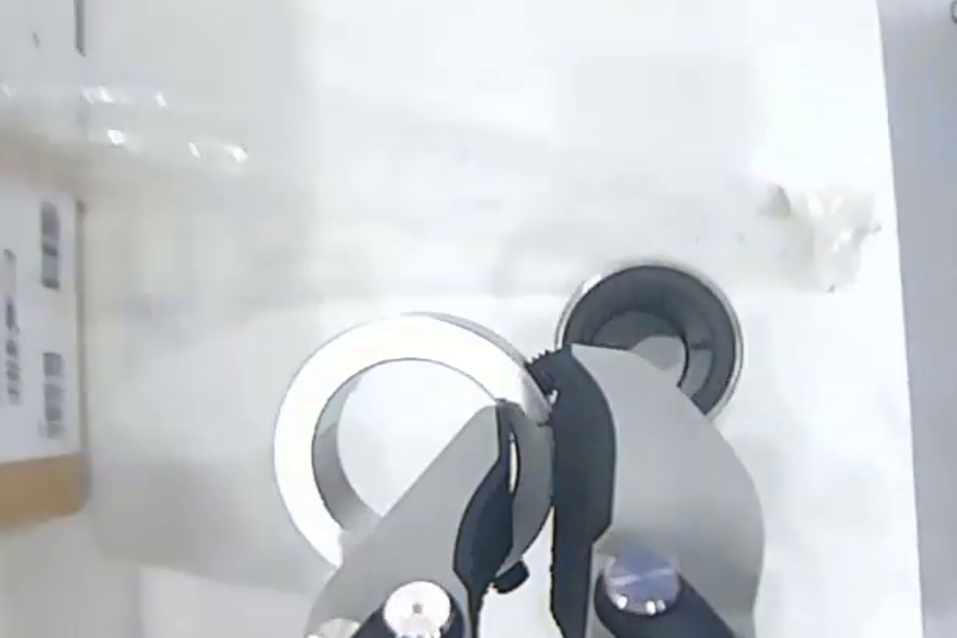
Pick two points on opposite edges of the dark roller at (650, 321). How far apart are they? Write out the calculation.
Real span ≈ 4.7 cm
Edge pixels: (583, 289), (740, 364)
Apparent span = √((740 − 583)² + (364 − 289)²) = 174 px
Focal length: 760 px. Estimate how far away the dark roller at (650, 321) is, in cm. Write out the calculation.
Depth = focal length × real span / apparent span = 760 × 4.7 / 174 = 20.5 cm
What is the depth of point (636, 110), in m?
0.267
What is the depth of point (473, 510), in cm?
10.4
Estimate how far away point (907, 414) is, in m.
0.264
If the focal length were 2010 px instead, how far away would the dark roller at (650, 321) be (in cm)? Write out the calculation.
Depth = focal length × real span / apparent span = 2010 × 4.7 / 174 = 54.3 cm
